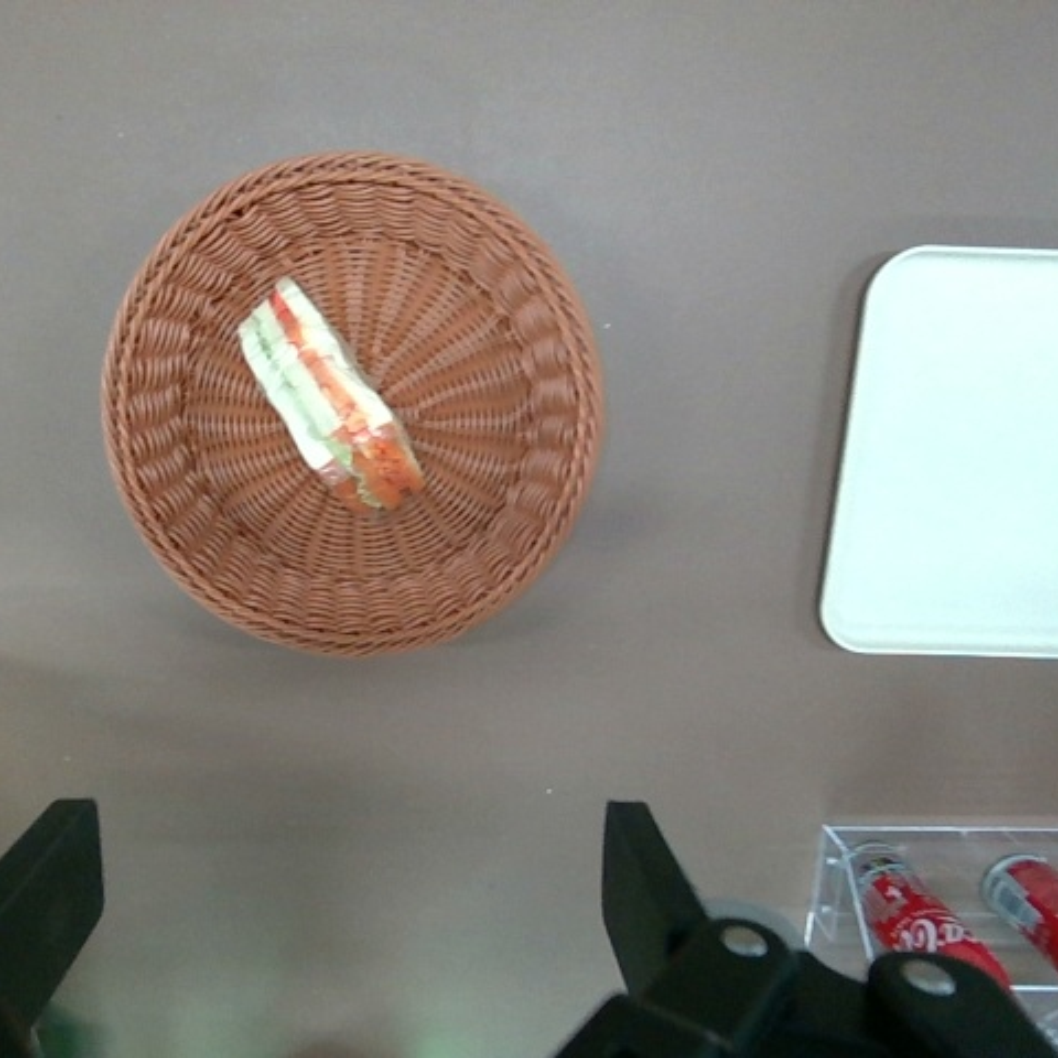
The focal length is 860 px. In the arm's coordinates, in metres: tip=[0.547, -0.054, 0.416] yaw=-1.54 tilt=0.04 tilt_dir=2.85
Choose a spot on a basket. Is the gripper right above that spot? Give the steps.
Basket: pixel (463, 320)
Going straight down, the gripper lands at: (407, 497)
Offset right in the image ≈ 0.036 m
Offset up in the image ≈ 0.110 m
Image right, in the arm's axes = (cos(yaw), sin(yaw)) = (cos(-1.54), sin(-1.54)) = (0.031, -1.000)
Image up, in the arm's axes = (-sin(yaw), cos(yaw)) = (1.000, 0.031)
Move = offset right · image right + offset up · image up = 0.036 · (0.031, -1.000) + 0.110 · (1.000, 0.031) = (0.111, -0.033) m
Goal = tip + move = (0.547, -0.054) + (0.111, -0.033) = (0.658, -0.087) m
Distance to move = √(0.111² + (-0.033)²) = 0.116 m
Lined up (within 0.02 m)? 0.116 ≥ 0.02, so no
